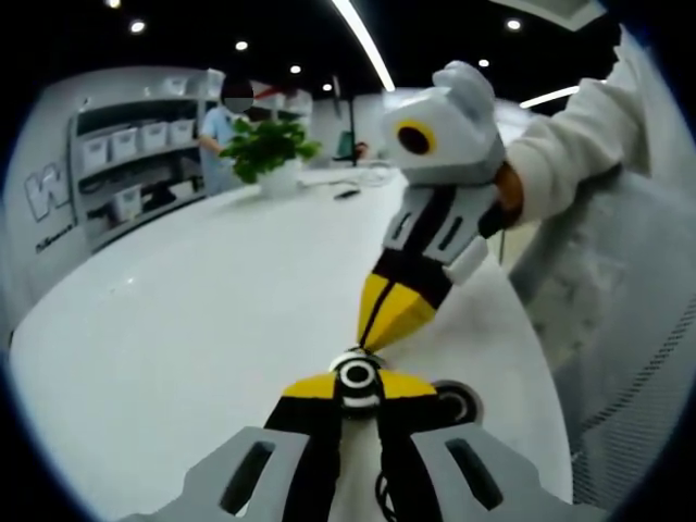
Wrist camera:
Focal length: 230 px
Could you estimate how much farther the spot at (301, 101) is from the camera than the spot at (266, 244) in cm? 318.9
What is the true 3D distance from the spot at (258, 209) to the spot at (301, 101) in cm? 430.5
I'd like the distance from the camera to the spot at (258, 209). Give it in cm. 61.7
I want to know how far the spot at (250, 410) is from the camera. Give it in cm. 11.7
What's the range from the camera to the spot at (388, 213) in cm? 49.3
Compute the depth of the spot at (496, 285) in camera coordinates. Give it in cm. 22.8
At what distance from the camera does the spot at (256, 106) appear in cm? 248.9
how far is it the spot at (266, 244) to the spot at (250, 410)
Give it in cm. 29.2
